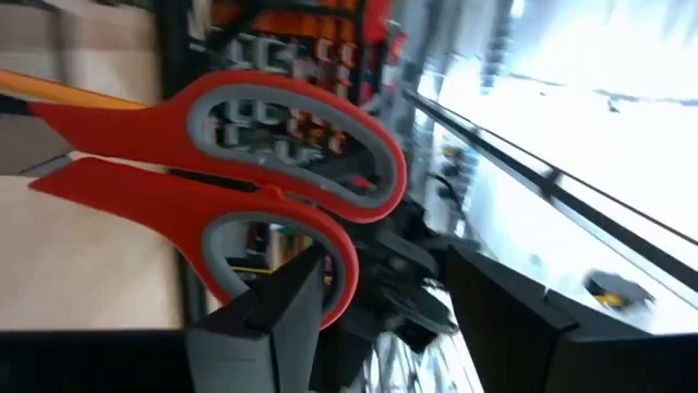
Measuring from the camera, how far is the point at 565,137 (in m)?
2.874

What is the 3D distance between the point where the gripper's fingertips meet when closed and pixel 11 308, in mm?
289

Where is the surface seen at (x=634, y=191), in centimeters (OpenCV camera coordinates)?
(183.9, -4.3, 225.4)

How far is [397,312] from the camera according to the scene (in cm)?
29.2

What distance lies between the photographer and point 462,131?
3292 millimetres

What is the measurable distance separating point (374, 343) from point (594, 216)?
1.989 metres

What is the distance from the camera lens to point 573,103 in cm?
287.8

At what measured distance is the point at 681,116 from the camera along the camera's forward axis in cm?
214.9

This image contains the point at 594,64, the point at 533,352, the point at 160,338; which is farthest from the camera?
the point at 594,64

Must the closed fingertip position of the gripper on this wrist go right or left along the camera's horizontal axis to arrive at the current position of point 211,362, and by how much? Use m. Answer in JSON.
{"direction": "left", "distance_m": 0.026}

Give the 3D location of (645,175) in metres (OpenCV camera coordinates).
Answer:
(1.884, -0.147, 2.223)

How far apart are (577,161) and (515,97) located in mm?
1039

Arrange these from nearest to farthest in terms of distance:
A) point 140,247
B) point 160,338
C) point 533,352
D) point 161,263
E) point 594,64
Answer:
point 160,338
point 533,352
point 140,247
point 161,263
point 594,64

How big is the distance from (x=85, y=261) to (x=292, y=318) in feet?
1.116

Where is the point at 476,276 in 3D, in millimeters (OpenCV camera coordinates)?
(30, 19, 84)

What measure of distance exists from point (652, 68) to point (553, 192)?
4.202 ft

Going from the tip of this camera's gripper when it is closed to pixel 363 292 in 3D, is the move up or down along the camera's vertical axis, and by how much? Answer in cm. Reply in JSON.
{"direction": "down", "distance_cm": 5.8}

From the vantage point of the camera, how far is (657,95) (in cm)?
233.6

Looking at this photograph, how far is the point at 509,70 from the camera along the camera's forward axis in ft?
11.588

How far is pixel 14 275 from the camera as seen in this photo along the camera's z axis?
24.4 centimetres

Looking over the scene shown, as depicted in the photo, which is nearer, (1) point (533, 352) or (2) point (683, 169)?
(1) point (533, 352)

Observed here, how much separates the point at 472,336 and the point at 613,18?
11.718 ft

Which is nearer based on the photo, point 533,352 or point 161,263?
point 533,352

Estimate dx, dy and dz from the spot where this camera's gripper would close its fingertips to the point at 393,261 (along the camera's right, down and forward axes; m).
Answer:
(0.023, 0.032, 0.172)

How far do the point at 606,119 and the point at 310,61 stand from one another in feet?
7.251

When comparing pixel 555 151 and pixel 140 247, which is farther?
pixel 555 151

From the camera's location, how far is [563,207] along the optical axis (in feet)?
6.495
